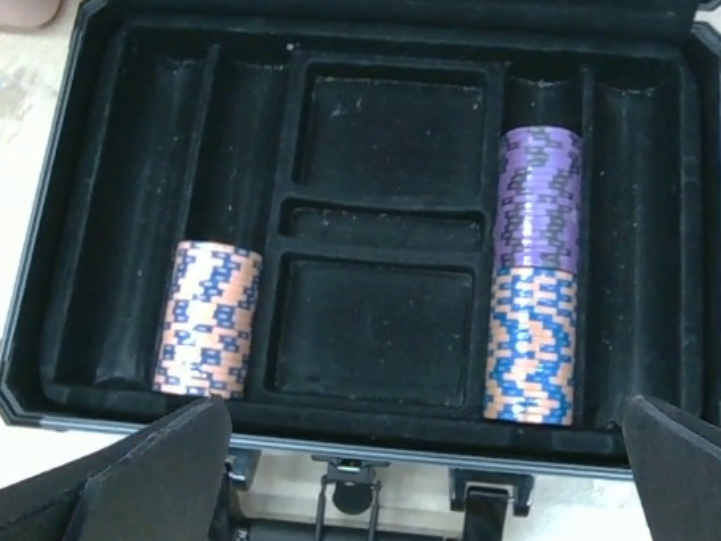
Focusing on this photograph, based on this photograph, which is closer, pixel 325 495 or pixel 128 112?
pixel 325 495

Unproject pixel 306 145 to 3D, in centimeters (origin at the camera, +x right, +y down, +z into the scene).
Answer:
(-2.8, -6.6, 36.7)

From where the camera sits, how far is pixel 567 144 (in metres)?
0.31

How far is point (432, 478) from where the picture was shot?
33.5 cm

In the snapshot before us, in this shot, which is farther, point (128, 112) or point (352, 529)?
point (128, 112)

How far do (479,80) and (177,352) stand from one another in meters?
0.20

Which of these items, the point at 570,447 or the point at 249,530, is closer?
the point at 570,447

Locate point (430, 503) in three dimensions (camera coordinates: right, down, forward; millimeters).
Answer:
(34, 111, 333)

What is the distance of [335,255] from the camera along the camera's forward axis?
344 millimetres

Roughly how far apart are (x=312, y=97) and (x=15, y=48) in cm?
18.0

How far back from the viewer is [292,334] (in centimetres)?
34.9

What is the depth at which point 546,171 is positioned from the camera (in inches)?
12.19

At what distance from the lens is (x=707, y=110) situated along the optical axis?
1.018 feet

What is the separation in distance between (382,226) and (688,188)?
0.492ft

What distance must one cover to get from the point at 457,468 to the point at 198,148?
0.654 feet

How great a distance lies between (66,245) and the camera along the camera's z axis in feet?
1.13

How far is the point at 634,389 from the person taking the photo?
0.32 metres

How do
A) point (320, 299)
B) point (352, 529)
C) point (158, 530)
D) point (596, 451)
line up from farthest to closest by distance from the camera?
point (320, 299) → point (352, 529) → point (596, 451) → point (158, 530)

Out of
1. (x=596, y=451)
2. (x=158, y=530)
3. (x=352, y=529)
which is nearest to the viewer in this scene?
(x=158, y=530)

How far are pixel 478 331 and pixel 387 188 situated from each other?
9.0 cm

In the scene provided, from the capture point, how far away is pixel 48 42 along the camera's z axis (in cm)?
40.9

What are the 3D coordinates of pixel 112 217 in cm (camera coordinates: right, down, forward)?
(-12.4, -2.7, 36.2)

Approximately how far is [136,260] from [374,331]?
0.13 metres
